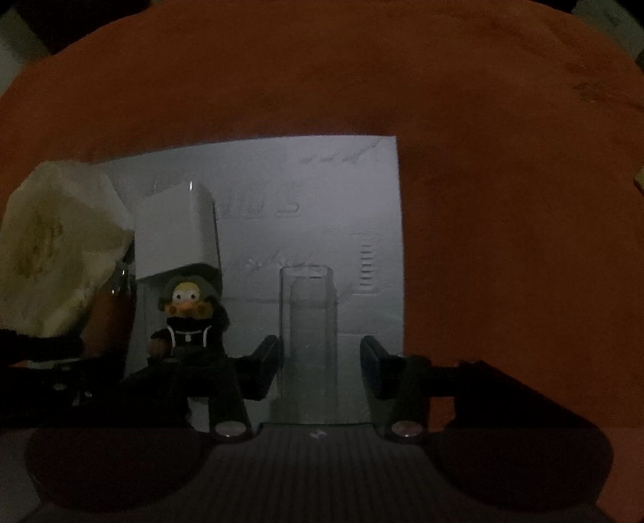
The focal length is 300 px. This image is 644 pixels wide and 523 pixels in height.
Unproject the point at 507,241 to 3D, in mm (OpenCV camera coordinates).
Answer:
(147, -29, 208)

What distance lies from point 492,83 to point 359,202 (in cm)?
21.8

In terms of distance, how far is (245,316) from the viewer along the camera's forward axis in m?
0.201

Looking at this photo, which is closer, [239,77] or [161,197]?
[161,197]

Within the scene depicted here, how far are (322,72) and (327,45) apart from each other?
0.052 metres

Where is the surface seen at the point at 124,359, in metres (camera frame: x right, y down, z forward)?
(-0.161, 0.066, 0.194)

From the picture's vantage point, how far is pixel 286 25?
10.71 inches

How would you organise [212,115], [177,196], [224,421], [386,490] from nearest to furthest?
1. [386,490]
2. [224,421]
3. [177,196]
4. [212,115]

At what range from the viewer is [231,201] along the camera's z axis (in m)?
0.225

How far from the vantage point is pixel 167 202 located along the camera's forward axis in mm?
196

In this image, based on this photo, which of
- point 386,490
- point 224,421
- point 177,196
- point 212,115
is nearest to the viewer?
point 386,490

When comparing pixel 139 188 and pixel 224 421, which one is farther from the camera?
pixel 139 188

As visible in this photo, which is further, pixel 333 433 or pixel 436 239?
pixel 436 239

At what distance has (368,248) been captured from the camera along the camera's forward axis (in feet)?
0.686

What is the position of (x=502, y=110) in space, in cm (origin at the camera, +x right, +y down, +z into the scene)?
(17.8, -16.9, 22.9)

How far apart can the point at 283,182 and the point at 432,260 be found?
12.8 cm

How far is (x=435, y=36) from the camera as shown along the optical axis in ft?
0.820

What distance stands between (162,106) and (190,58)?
0.084m

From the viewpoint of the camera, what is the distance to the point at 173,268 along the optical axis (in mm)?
186

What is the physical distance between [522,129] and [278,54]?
27.0 cm

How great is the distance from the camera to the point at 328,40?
0.259 meters

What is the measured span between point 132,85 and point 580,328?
1.919ft

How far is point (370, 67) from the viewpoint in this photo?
247 millimetres
